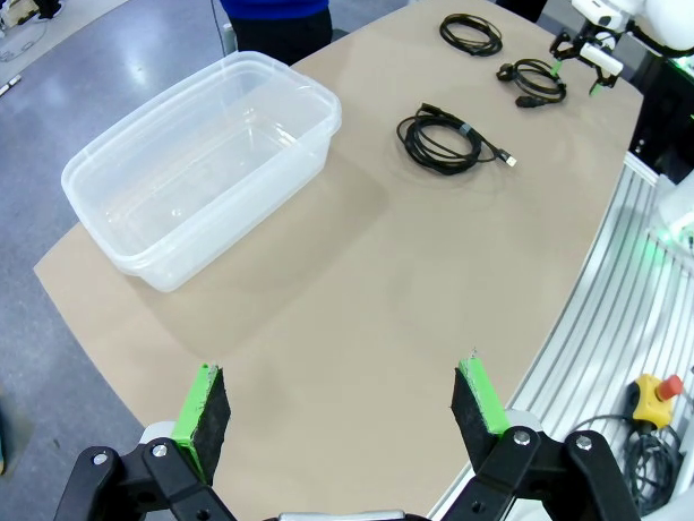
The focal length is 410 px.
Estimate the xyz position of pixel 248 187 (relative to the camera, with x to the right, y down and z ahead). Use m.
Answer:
(-0.104, -0.077, 0.420)

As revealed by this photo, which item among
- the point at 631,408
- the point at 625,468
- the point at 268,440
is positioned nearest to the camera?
the point at 268,440

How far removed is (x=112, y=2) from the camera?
2526 millimetres

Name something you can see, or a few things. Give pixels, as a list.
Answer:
- clear bin (309, 135)

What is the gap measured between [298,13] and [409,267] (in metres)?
0.70

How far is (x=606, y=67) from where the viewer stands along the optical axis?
21.78 inches

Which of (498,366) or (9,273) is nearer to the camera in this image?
(498,366)

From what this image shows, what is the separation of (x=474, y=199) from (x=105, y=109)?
6.966ft

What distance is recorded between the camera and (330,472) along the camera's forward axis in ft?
1.28

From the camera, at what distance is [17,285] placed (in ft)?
4.46

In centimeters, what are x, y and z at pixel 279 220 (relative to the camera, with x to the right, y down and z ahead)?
(-8.9, -5.3, 53.1)

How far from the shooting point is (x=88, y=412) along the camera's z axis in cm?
116.1

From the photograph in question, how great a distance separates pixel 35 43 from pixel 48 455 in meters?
3.10

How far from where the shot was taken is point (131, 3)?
2485 mm

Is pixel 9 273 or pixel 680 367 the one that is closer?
pixel 680 367

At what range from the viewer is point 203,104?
0.54 metres

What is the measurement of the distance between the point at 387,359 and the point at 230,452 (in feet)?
0.67

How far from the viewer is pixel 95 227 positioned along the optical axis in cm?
39.1
